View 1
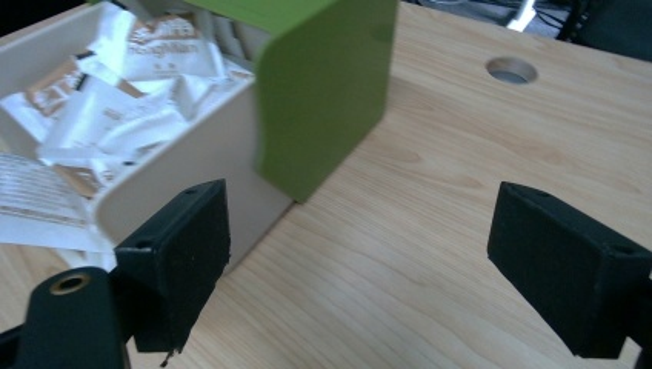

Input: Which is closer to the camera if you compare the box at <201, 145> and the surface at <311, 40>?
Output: the box at <201, 145>
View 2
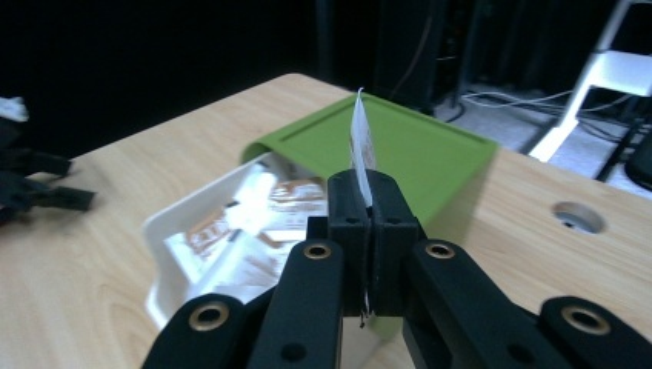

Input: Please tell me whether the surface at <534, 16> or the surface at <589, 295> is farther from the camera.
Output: the surface at <534, 16>
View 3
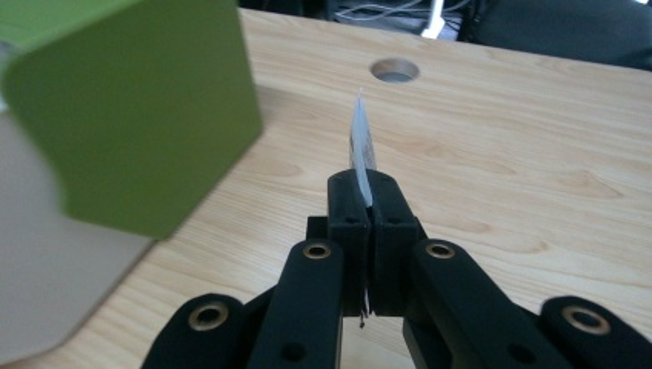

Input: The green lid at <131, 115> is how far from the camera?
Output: about 16.3 cm
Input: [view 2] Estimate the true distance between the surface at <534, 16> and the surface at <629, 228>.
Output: about 185.7 cm
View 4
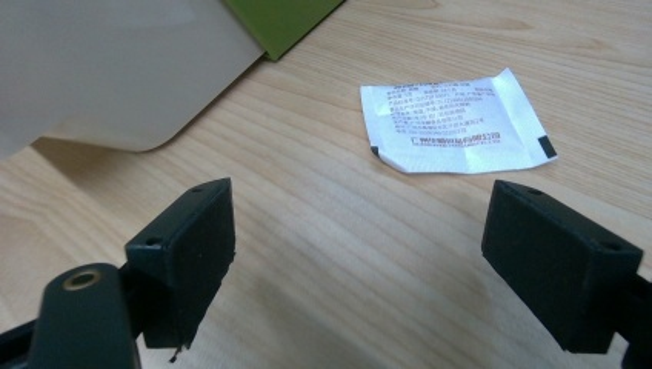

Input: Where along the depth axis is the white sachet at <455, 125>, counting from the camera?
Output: about 13.9 cm
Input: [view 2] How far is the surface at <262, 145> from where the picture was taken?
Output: about 25.6 cm
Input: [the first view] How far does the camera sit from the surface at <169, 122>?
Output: about 14.9 cm
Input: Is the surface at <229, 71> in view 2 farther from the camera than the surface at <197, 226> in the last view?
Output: yes
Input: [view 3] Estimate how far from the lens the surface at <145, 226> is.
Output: about 19.3 cm
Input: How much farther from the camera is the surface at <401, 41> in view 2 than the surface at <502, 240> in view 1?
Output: 142.2 cm
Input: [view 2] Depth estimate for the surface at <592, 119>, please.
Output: about 173.0 cm
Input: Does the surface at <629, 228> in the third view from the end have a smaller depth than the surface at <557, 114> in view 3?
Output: no
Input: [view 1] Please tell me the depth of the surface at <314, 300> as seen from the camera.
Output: about 20.1 cm
